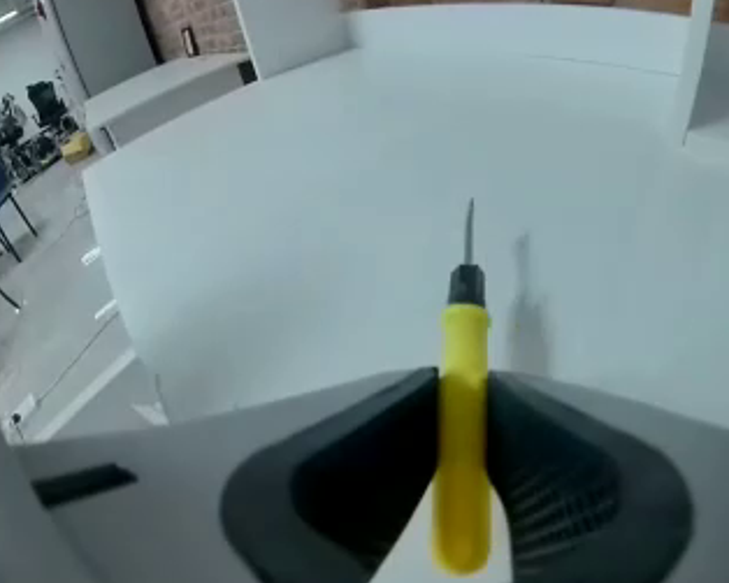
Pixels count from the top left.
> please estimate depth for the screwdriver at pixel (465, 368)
The distance between the lens and the screwdriver at pixel (465, 368) is 11.2 cm.
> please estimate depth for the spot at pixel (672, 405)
The distance between the lens and the spot at pixel (672, 405) is 10.6 cm.
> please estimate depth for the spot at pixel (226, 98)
The distance between the lens and the spot at pixel (226, 98) is 57.8 cm.
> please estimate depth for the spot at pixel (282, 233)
The distance between the lens and the spot at pixel (282, 233) is 25.3 cm.
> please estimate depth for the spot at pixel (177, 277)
The distance between the lens and the spot at pixel (177, 277) is 25.3 cm.
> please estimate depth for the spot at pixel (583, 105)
The distance between the lens and the spot at pixel (583, 105) is 27.3 cm.
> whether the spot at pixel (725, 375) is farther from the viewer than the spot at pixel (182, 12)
no
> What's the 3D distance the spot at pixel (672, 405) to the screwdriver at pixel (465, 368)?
The segment joining the spot at pixel (672, 405) and the screwdriver at pixel (465, 368) has a length of 8.9 cm.
